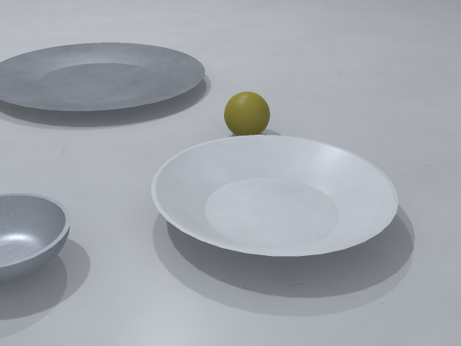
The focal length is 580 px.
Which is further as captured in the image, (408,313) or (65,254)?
(65,254)

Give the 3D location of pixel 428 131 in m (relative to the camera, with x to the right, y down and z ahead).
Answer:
(0.194, -0.041, 0.562)

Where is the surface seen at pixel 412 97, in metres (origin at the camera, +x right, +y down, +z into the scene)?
(0.205, -0.085, 0.647)

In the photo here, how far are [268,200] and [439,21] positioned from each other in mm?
700

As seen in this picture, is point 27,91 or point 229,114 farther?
point 27,91

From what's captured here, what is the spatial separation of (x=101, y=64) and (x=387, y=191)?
44.0 centimetres

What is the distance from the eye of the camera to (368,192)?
420 mm

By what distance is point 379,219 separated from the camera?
0.378 m

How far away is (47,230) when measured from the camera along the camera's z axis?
1.238ft

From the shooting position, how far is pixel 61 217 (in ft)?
1.213

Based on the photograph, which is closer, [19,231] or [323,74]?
[19,231]

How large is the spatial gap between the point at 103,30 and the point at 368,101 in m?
0.453

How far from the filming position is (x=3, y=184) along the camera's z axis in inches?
17.79

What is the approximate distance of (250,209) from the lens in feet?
1.374

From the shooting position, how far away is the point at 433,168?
1.614 feet

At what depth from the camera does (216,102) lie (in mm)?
621

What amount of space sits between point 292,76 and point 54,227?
41.1cm
